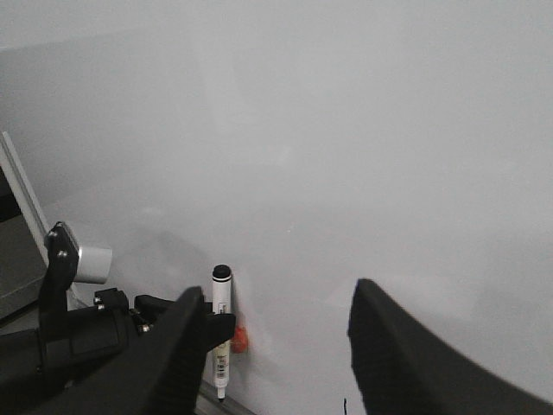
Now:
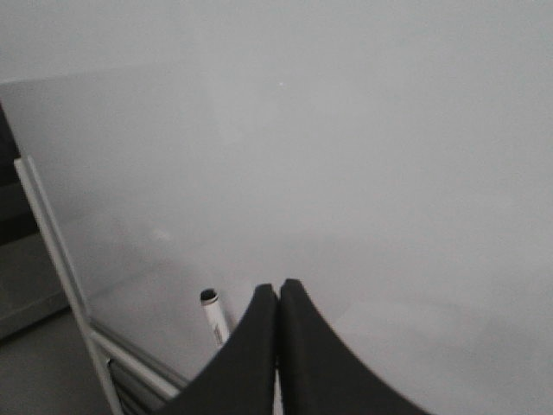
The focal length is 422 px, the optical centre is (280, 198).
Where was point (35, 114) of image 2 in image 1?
[10, 86]
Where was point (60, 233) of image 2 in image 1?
[43, 213]
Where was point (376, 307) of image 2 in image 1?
hidden
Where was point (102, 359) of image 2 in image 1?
hidden
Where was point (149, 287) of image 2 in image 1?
[139, 265]
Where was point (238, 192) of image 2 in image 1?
[233, 163]
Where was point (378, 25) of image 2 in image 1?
out of view
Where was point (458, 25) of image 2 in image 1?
out of view
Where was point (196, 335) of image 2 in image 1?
hidden
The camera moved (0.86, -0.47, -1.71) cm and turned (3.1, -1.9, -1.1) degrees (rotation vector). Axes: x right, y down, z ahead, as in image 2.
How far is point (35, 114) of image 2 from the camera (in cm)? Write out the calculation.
In image 1: (10, 86)
Lens distortion: small
Without the rotation = (10, 86) rotated by (-3.1, 1.9, 1.1) degrees = (35, 107)
Parallax in y = 107 - 114 = -7 px, too small to triangulate
Depth ≈ 59.1 cm
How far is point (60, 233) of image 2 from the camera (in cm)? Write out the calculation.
In image 1: (43, 213)
Lens distortion: small
Without the rotation = (43, 213) rotated by (-3.1, 1.9, 1.1) degrees = (60, 231)
Parallax in y = 231 - 233 = -2 px, too small to triangulate
Depth ≈ 72.5 cm
